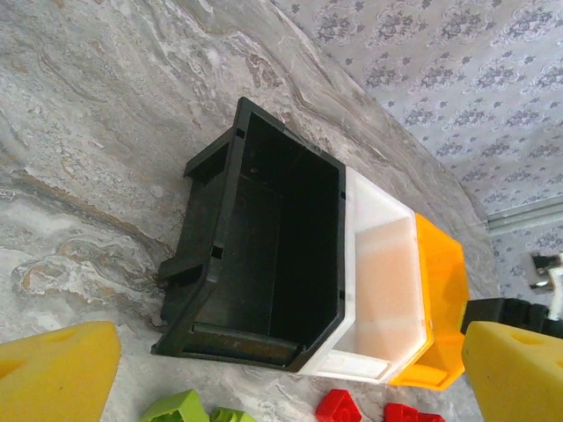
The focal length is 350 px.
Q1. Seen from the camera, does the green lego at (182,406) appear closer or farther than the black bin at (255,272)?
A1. Closer

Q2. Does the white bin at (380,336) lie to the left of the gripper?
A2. Nope

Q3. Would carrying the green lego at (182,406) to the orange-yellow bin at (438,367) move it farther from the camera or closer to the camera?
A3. Farther

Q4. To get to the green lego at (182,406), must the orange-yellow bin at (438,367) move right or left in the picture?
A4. Left

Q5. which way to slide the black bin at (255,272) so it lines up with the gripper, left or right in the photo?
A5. Right

